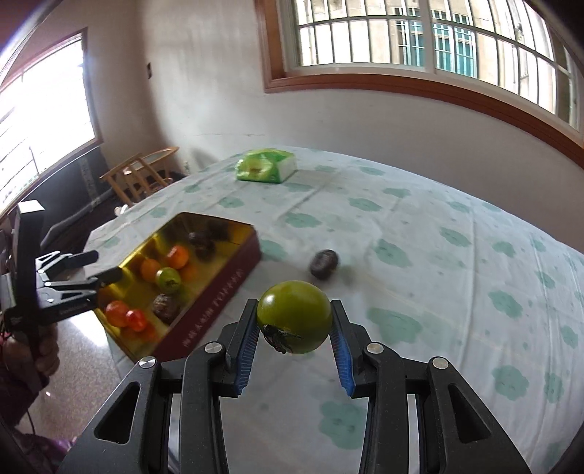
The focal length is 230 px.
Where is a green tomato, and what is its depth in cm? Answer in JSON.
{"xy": [295, 315], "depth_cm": 9.8}
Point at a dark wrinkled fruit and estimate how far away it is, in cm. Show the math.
Location: (325, 262)
Edge pixels: (314, 276), (333, 251)
Span in the image = sqrt((333 - 314)^2 + (276 - 251)^2) = 31 px
Physical span: about 4.0 cm
Depth = focal length * physical span / span in the image = 230 * 4.0 / 31 = 29.7 cm
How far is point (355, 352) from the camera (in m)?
0.077
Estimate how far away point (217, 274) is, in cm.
24.3
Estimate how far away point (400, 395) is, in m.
0.053
